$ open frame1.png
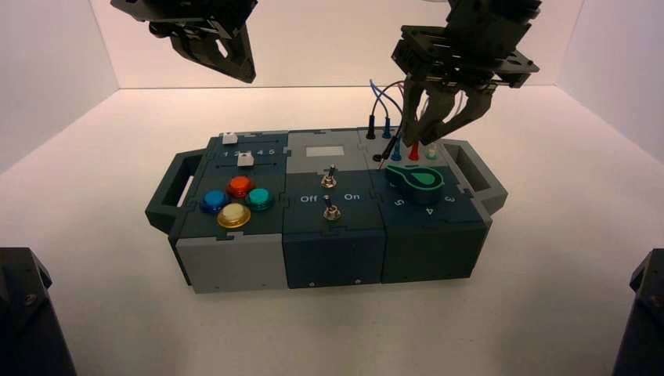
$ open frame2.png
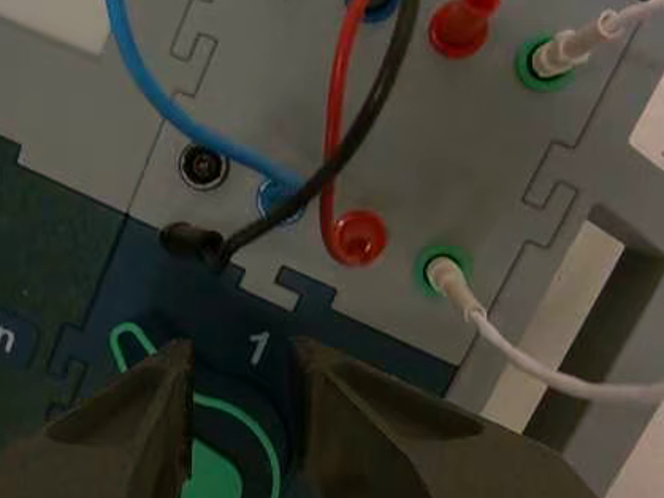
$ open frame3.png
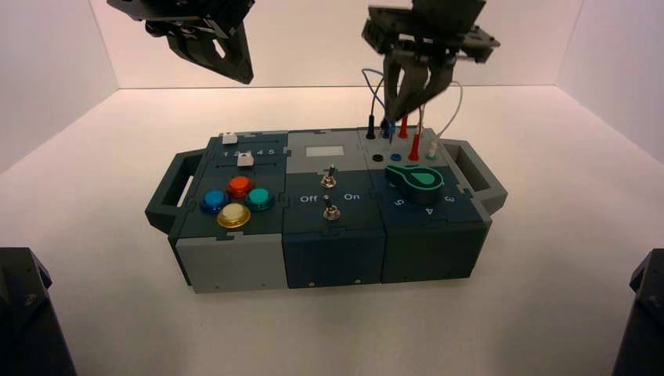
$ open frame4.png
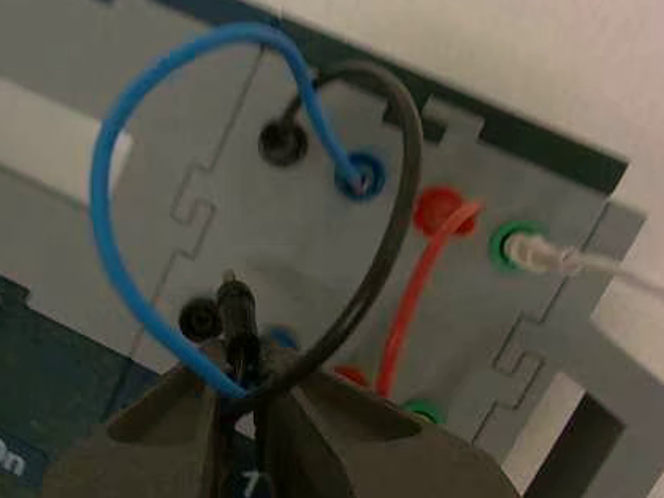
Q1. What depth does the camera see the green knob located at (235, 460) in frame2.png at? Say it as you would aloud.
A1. Seventeen centimetres

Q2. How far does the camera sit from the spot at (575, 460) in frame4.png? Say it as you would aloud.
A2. Twenty-two centimetres

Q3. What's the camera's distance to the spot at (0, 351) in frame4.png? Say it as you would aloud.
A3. Twenty centimetres

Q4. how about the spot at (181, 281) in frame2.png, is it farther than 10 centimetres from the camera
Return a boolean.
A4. True

